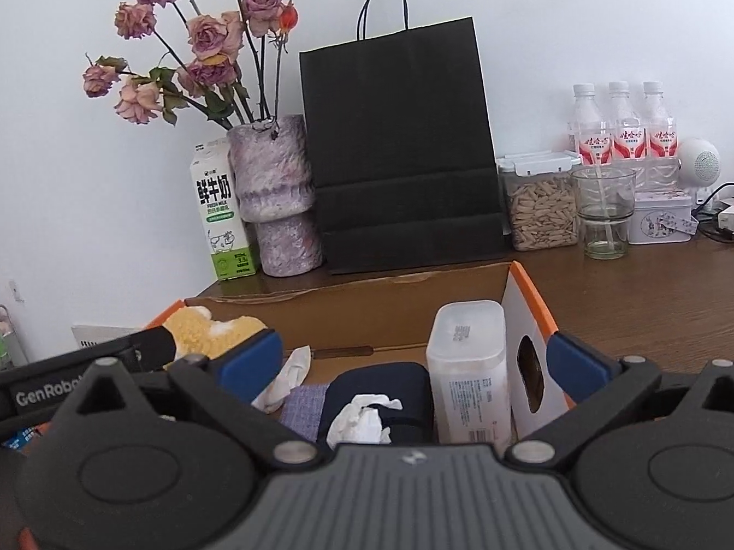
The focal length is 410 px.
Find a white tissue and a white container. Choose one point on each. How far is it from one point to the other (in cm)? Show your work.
White tissue: pixel (359, 423), depth ≈ 17.8 cm
White container: pixel (468, 336), depth ≈ 21.1 cm
Difference in the image plane ≈ 6.5 cm
Depth difference = 21.1 − 17.8 = 3.3 cm
Straight-line distance = √(difference in the image plane² + depth difference²) = √(6.5² + 3.3²) = 7.3 cm
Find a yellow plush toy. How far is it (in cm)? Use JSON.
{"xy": [191, 326], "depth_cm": 26.7}
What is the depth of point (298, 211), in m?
0.57
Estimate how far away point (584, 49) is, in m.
0.55
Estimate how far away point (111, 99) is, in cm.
67.1
